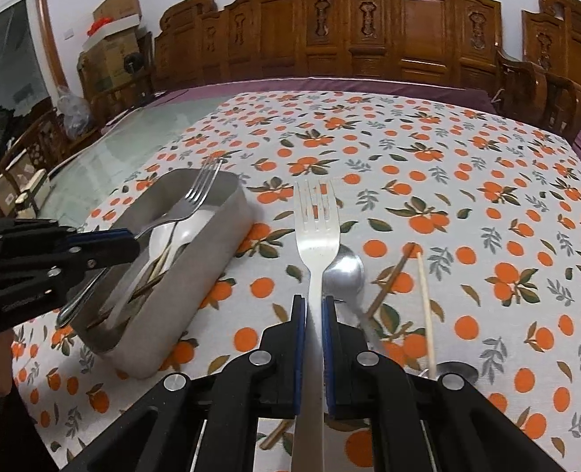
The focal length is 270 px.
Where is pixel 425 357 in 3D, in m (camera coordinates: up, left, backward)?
(-0.086, -0.094, -0.162)

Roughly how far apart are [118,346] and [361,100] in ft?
1.894

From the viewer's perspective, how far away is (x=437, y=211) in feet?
0.845

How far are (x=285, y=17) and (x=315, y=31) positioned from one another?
187 millimetres

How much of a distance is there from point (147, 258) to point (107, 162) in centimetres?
47.3

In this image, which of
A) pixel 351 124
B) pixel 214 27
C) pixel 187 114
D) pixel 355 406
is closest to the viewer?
pixel 355 406

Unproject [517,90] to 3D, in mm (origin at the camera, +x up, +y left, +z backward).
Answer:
(437, -656, -512)

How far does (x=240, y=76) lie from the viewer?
1326 millimetres

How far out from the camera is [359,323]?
0.192 m

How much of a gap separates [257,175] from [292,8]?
122.4 cm

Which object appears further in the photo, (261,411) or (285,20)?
(285,20)

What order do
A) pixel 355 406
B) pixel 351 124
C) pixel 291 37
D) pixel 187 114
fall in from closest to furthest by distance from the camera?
pixel 355 406 → pixel 351 124 → pixel 187 114 → pixel 291 37

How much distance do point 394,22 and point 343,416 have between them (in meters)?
1.315

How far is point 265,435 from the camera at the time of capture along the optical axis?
0.145m

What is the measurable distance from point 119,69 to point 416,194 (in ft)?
6.854

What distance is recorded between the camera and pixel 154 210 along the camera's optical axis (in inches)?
11.66

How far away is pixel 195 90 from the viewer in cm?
138.6

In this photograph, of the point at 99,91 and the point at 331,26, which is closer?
the point at 331,26

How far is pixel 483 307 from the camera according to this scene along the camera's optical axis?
0.576ft

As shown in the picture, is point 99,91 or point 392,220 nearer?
point 392,220

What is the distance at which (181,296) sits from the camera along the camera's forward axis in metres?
0.203

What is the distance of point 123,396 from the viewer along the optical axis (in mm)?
171

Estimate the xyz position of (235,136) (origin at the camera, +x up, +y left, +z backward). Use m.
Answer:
(0.179, 0.102, -0.468)
